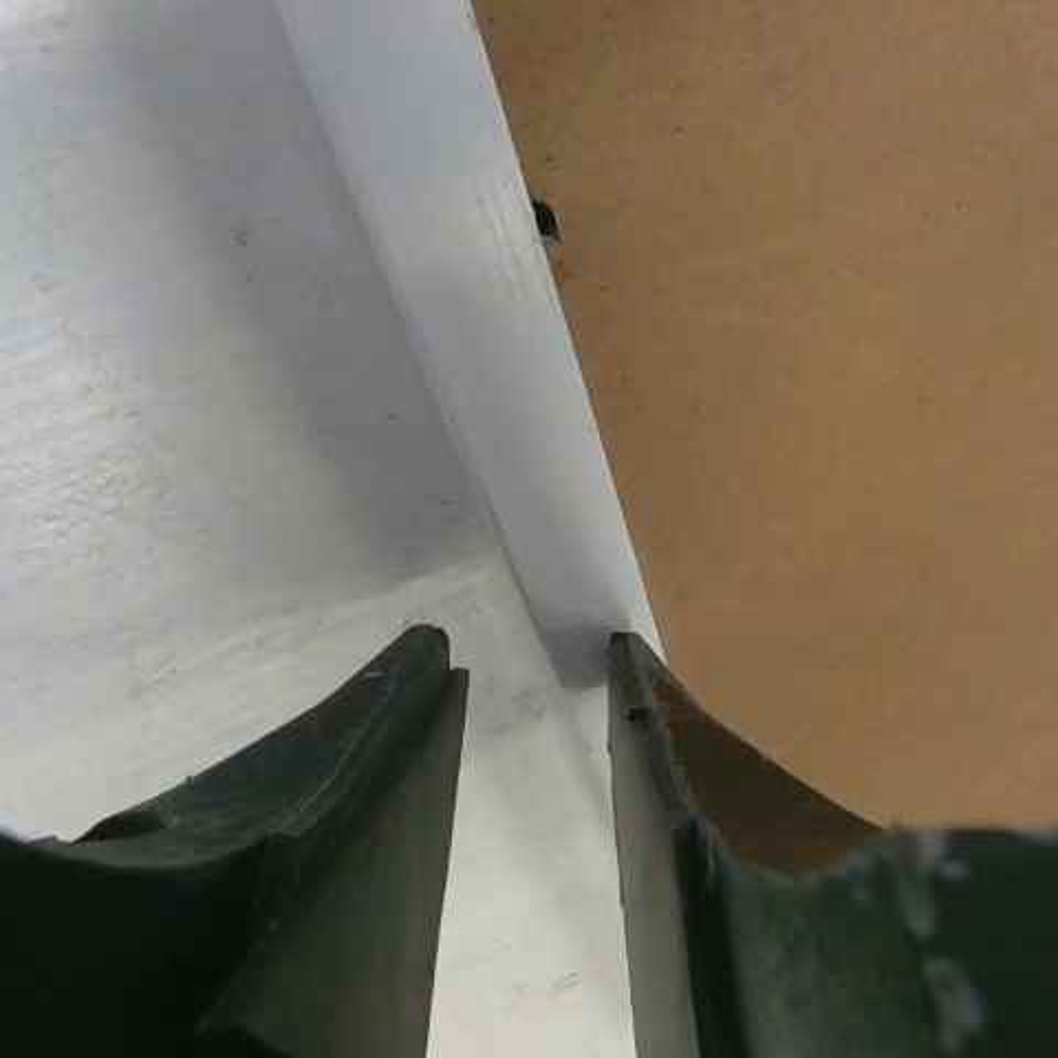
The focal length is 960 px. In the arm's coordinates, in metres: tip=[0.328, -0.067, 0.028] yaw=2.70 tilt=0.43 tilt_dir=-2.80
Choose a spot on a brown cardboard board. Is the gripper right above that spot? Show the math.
Brown cardboard board: pixel (1028, 270)
Going straight down, the gripper lands at: (492, 573)
Gap right in the image: about 0.086 m
Gap up in the image: about 0.050 m
Image right, in the arm's axes = (cos(yaw), sin(yaw)) = (cos(2.70), sin(2.70)) = (-0.904, 0.427)
Image up, in the arm's axes = (-sin(yaw), cos(yaw)) = (-0.427, -0.904)
Move = gap right * image right + gap up * image up = 0.086 * (-0.904, 0.427) + 0.050 * (-0.427, -0.904) = (-0.099, -0.008) m
New position = tip + move = (0.328, -0.067) + (-0.099, -0.008) = (0.229, -0.075) m
Length of the move = sqrt((-0.099)^2 + (-0.008)^2) = 0.099 m
Lined up (within 0.02 m)? 0.099 >= 0.02, so no
